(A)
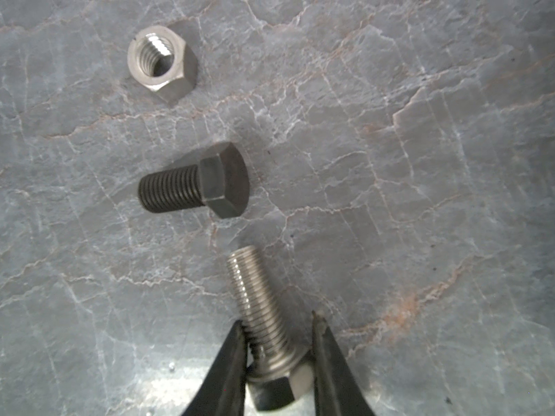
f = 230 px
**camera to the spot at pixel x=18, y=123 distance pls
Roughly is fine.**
11 cm

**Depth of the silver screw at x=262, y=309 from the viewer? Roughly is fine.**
9 cm

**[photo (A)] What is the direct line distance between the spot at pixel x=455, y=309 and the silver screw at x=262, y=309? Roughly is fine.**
8 cm

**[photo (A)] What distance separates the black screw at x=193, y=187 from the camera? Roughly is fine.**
9 cm

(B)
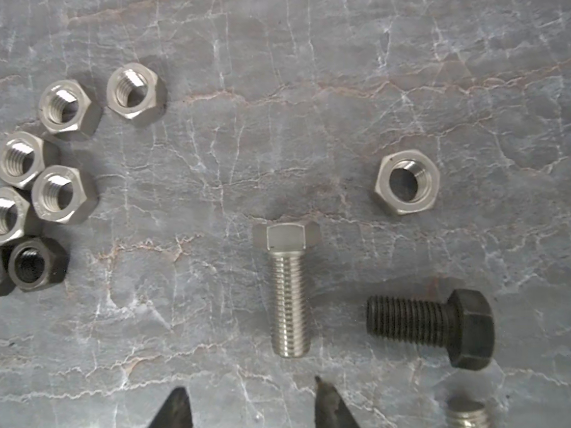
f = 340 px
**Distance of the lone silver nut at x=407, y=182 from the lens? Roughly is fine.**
15 cm

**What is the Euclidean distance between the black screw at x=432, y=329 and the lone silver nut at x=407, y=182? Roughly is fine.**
6 cm

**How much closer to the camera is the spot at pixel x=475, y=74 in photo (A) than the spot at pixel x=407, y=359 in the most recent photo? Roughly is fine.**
5 cm

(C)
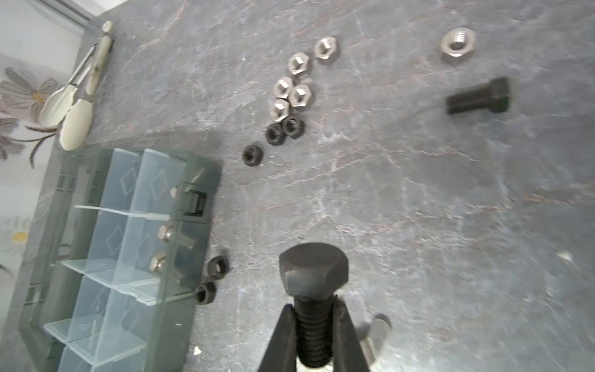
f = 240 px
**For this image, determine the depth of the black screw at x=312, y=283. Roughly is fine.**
8 cm

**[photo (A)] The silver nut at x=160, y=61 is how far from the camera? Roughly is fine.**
10 cm

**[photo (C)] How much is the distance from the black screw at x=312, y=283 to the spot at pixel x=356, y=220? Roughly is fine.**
15 cm

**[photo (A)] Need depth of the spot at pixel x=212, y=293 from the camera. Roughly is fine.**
10 cm

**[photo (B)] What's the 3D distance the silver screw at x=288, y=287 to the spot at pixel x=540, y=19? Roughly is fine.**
15 cm

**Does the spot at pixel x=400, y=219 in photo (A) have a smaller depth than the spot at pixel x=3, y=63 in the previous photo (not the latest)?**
yes

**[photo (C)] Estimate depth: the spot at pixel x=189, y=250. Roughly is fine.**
28 cm

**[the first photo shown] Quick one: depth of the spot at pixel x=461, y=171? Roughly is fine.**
9 cm

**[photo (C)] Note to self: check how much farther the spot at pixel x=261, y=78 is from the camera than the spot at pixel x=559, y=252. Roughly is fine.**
15 cm

